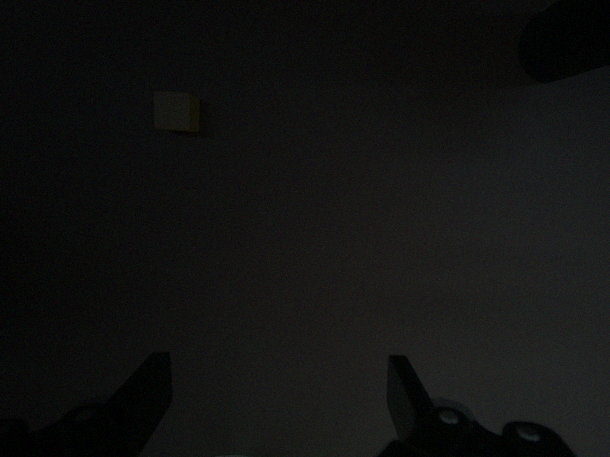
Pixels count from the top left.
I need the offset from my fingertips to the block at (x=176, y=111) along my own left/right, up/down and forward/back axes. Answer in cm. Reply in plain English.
16.4 cm left, 18.1 cm up and 36.3 cm forward in the gripper frame.
